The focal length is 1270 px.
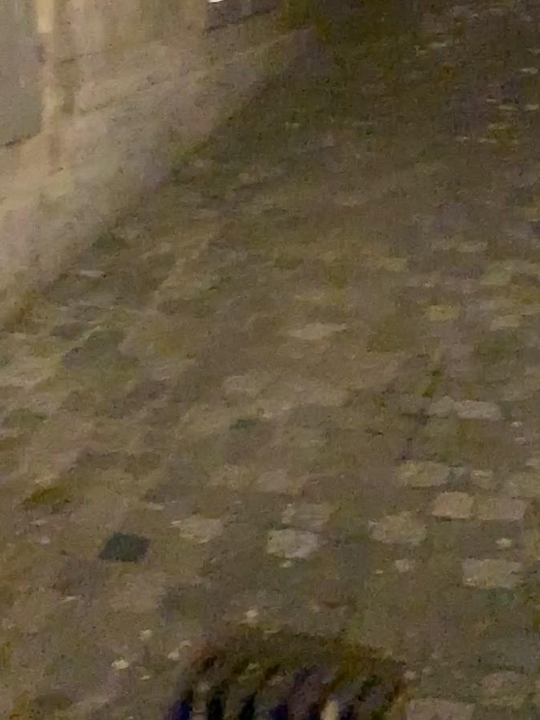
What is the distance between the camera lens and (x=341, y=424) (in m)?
2.97

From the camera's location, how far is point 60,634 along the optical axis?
90.2 inches

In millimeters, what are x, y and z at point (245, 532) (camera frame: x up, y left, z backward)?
(-345, 48, -2584)

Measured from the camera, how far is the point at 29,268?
3665mm

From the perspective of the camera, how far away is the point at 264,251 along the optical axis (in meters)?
3.95

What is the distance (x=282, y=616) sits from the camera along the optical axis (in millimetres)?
2352

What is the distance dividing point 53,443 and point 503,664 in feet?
3.86

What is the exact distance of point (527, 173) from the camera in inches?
180

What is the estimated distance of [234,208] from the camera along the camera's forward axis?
429 centimetres

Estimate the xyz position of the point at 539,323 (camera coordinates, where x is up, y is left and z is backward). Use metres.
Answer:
(0.10, -0.73, -3.42)

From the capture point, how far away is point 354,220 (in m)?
4.18

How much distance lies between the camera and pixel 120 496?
8.83ft

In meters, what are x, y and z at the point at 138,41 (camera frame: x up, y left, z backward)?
(1.11, 0.46, -4.39)
